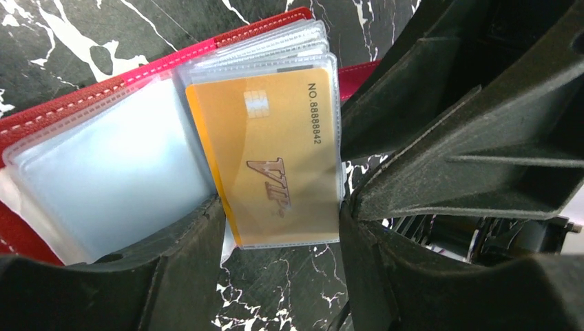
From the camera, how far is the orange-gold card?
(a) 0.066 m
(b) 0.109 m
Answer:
b
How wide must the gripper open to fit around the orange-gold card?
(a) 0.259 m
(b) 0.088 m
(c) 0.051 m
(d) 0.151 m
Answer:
c
